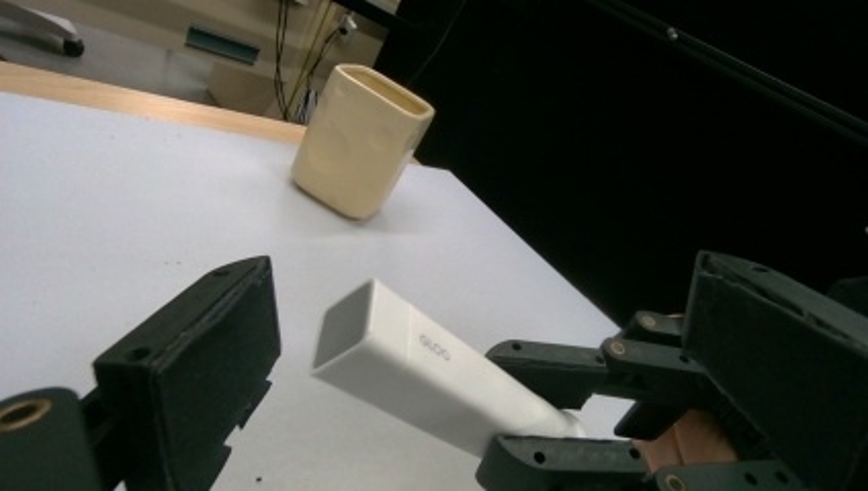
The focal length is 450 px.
Question: Can the hand, opened 200 millimeters, get around the cup? Write 1 for yes and 0 for no.
Answer: 1

Question: Camera-to-smooth white plastic tube at (389, 356) range?
Answer: 93 millimeters.

Question: Tell me the distance from the viewpoint to the cup.
Answer: 347 millimeters.

